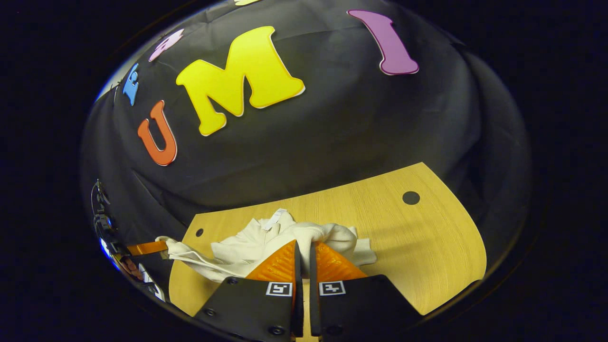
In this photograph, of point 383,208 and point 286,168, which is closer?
point 383,208

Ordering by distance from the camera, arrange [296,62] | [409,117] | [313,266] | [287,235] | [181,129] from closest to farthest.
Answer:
[313,266]
[287,235]
[296,62]
[409,117]
[181,129]

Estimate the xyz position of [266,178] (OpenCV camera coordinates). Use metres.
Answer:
(-0.132, 0.016, 0.522)

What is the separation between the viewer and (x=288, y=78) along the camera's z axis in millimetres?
310

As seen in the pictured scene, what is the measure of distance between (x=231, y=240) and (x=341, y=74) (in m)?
0.654

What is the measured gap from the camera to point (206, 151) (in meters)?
0.461

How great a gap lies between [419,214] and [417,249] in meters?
0.110

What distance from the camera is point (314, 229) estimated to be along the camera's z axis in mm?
140

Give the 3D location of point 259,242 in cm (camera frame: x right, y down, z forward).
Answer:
(-13.8, 23.8, 41.2)

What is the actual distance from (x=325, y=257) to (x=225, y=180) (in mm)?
547

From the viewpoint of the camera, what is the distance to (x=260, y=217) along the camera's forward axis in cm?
52.6

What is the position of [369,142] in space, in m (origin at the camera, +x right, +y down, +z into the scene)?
(0.193, -0.110, 0.417)

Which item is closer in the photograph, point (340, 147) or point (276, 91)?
point (276, 91)

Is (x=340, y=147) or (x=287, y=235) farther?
(x=340, y=147)

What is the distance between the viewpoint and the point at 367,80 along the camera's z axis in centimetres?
29.9

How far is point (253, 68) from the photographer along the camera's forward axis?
0.946 feet

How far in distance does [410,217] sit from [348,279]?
34.3 centimetres

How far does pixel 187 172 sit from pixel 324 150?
1.912 feet

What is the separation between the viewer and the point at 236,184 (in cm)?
54.8

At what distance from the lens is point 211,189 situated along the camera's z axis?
22.92 inches

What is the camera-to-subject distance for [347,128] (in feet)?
1.289

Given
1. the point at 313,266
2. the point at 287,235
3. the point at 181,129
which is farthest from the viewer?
the point at 181,129

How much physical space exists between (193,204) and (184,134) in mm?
459
